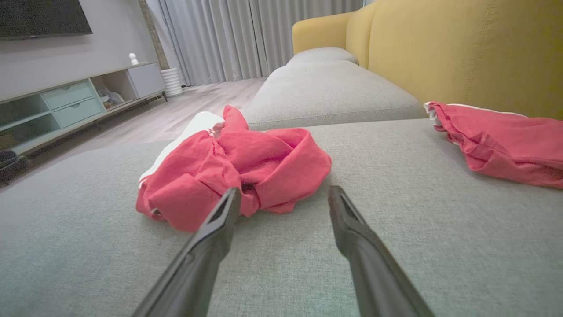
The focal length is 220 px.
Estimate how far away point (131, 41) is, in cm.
274.0
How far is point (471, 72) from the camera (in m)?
0.470
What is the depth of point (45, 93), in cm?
156.6
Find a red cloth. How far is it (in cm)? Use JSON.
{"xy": [272, 163], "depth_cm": 20.7}
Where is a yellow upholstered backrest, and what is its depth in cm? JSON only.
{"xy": [469, 52], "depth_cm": 45.7}
